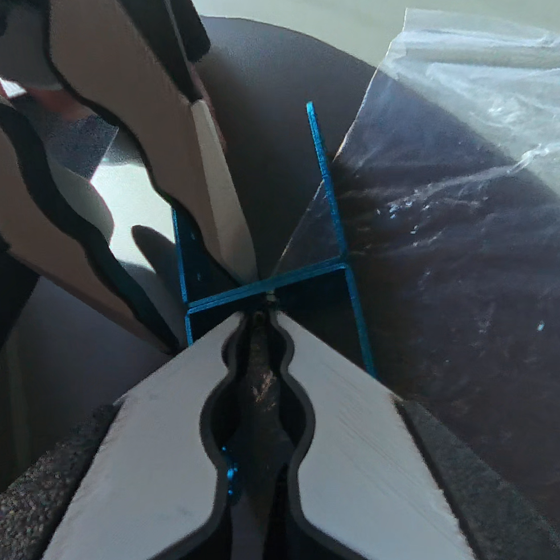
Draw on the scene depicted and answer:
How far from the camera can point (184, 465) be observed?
0.07m

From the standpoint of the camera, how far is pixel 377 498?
70 mm

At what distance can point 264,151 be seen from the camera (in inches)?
7.77

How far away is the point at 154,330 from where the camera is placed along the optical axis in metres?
0.16

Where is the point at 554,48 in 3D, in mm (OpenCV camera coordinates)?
(91, -73, 174)

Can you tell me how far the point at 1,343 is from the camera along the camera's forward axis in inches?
8.32

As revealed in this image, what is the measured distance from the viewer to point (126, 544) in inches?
2.38

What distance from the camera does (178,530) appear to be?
63 mm

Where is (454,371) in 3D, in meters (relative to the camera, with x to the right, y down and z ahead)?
(0.054, 0.031, 0.144)

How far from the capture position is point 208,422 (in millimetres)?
86

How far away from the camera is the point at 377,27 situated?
20.0 cm
